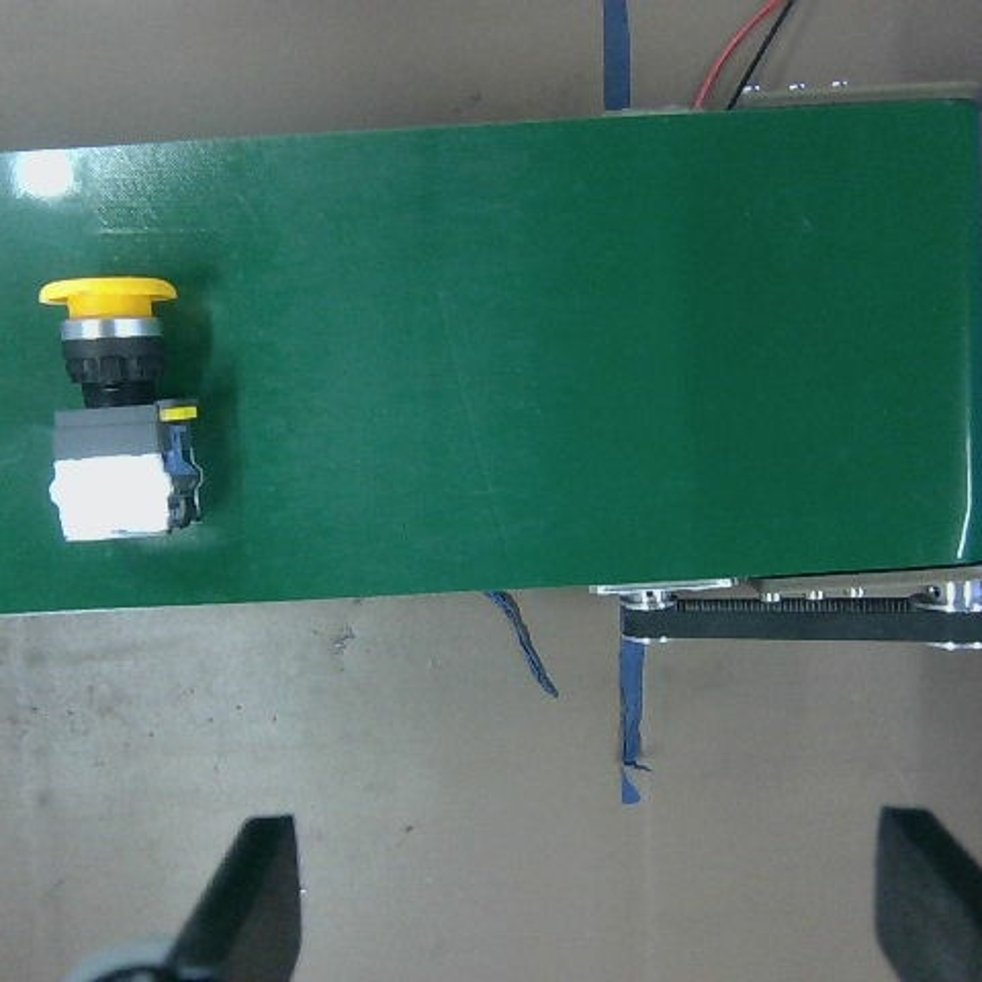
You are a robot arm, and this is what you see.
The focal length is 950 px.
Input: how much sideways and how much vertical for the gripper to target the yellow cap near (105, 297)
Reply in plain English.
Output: Approximately 5.4 inches left and 4.0 inches up.
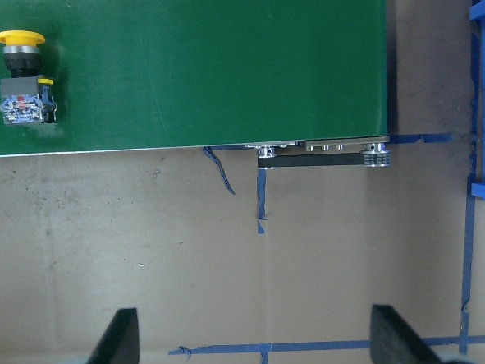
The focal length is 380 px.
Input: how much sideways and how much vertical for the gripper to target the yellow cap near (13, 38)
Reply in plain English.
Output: Approximately 7.7 inches left and 6.3 inches up.
